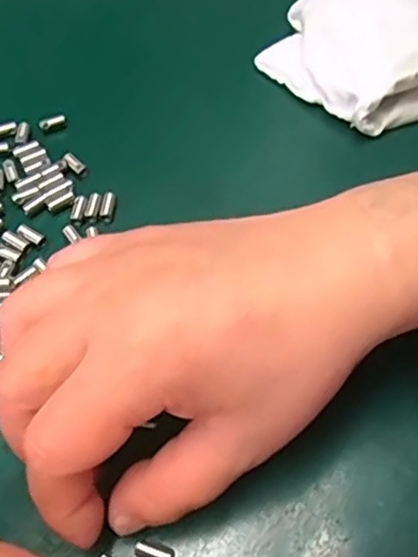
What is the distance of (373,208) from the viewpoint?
8.21 inches

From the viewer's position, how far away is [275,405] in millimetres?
193

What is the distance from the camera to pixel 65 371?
0.632ft

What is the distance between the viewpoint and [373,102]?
1.006ft

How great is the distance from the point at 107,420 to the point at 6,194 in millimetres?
157

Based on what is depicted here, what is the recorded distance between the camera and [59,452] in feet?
0.600

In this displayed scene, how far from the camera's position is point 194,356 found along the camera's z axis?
0.588 ft

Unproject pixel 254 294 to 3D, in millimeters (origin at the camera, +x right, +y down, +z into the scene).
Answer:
(13, 4, 187)

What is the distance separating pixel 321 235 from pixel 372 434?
0.270ft

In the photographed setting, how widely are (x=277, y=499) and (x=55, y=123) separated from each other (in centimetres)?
20.4

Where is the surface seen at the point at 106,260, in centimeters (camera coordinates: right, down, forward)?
(-3.1, -0.6, 20.3)

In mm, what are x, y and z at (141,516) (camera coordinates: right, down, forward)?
(-21, 74, 208)

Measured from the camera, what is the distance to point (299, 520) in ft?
0.752

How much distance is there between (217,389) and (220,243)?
1.77 inches

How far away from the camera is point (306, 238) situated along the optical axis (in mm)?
205

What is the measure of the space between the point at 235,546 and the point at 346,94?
20.8 centimetres

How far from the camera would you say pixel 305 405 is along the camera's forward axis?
0.197 metres
